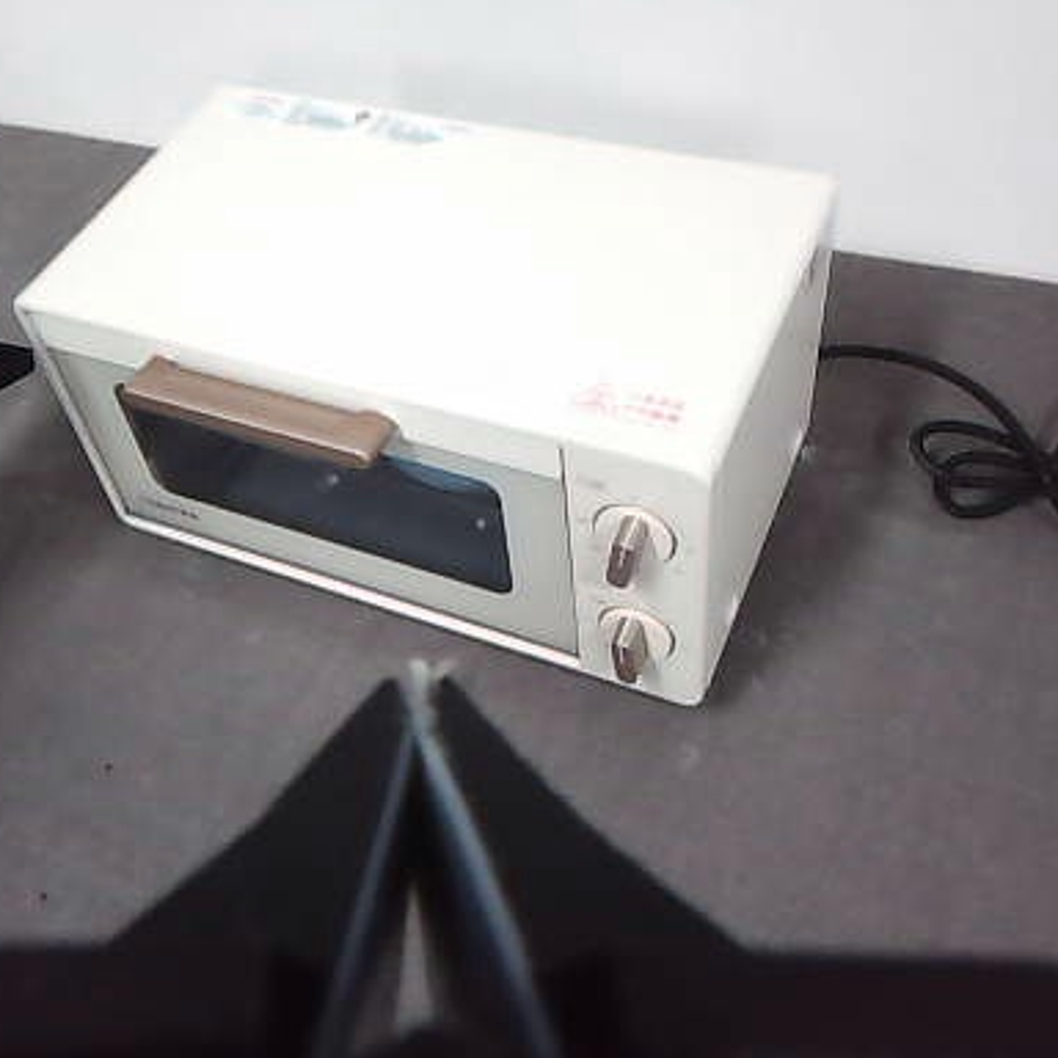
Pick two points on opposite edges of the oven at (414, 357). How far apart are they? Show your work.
Physical size ~ 27.0 cm
Edges: (339, 594), (489, 126)
Apparent size = sqrt((489 - 339)**2 + (594 - 126)**2) = 491 px
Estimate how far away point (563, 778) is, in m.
0.64
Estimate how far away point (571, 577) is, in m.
0.59
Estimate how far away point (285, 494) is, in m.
0.65
